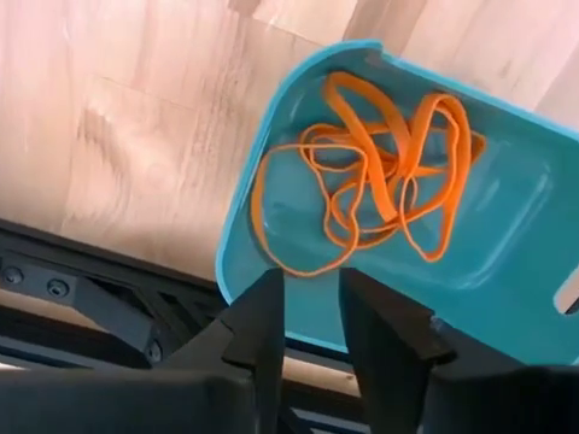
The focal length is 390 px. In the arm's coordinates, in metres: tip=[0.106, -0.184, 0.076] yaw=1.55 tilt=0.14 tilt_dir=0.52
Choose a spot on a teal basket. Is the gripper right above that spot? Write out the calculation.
Teal basket: at (560, 198)
Going straight down, the gripper lands at: (282, 183)
Offset right in the picture: about 0.128 m
Offset up in the picture: about -0.005 m
Picture right, in the arm's axes = (cos(yaw), sin(yaw)) = (cos(1.55), sin(1.55)) = (0.021, 1.000)
Picture up, in the arm's axes = (-sin(yaw), cos(yaw)) = (-1.000, 0.021)
Move = offset right * picture right + offset up * picture up = 0.128 * (0.021, 1.000) + (-0.005) * (-1.000, 0.021) = (0.008, 0.128) m
Goal = tip + move = (0.106, -0.184) + (0.008, 0.128) = (0.114, -0.056) m
Length of the move = sqrt(0.008^2 + 0.128^2) = 0.128 m
Lined up (within 0.02 m)? 0.128 >= 0.02, so no
